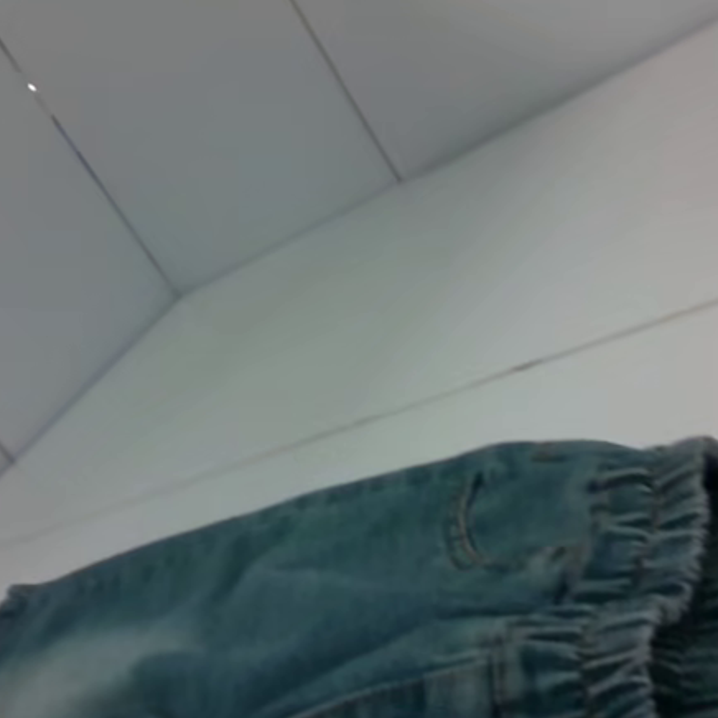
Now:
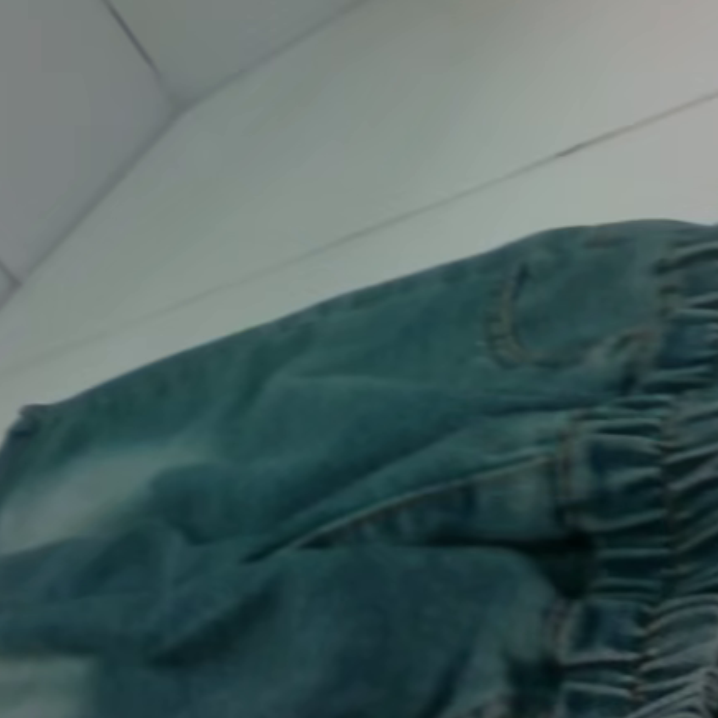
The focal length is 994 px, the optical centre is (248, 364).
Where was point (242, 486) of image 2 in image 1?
[218, 675]
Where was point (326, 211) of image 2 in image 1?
[310, 406]
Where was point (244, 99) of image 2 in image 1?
[239, 293]
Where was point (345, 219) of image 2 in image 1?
[326, 415]
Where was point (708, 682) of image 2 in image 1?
out of view
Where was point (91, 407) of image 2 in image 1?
[78, 589]
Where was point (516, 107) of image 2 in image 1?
[482, 321]
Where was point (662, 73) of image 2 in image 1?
[609, 299]
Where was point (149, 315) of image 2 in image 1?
[139, 498]
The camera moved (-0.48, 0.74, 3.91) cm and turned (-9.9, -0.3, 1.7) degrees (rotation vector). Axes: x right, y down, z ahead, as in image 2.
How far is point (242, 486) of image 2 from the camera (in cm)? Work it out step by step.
In image 1: (218, 675)
Lens distortion: small
Without the rotation = (218, 675) rotated by (9.9, 0.3, -1.7) degrees = (231, 495)
Parallax in x = 231 − 242 = -11 px
Pixels from centre = 231 − 248 = -17 px
Depth = (focal length × move right − pixels from centre × move ahead) ÷ parallax = (994 × (-0.48) − (-17) × 3.91) ÷ (-11) = (-477.12 − (-66.47)) ÷ (-11) = -410.65 ÷ (-11) = 37.3 cm
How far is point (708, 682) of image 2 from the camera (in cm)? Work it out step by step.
In image 1: out of view, so can't triangulate
Depth ≈ 19.7 cm
